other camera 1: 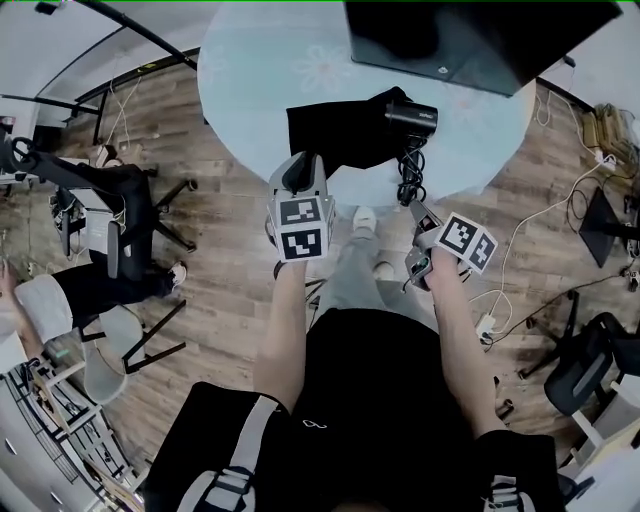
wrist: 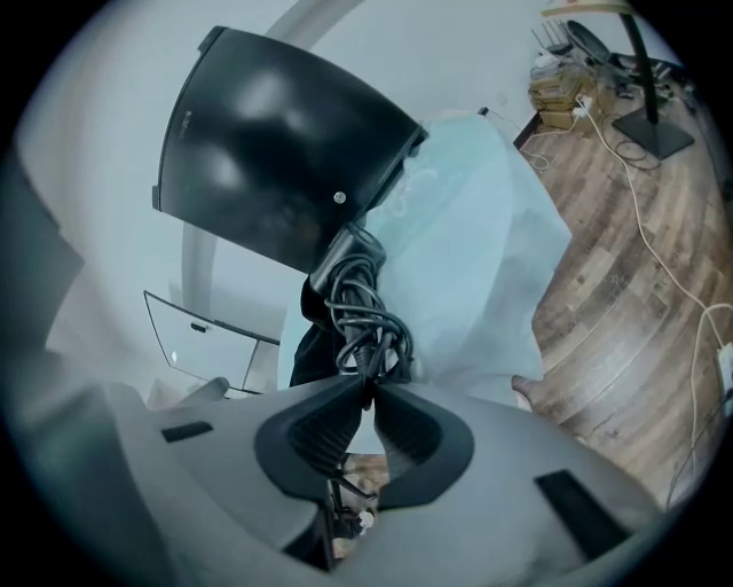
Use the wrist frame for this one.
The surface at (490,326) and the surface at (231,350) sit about 1532 millimetres from each other.
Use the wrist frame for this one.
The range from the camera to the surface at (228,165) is 221 millimetres.
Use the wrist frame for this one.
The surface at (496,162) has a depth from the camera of 131 millimetres.
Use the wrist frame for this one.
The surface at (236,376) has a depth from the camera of 1330 millimetres.
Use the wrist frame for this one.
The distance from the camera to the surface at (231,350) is 1068 millimetres.
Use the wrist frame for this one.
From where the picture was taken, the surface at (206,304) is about 1115 millimetres away.
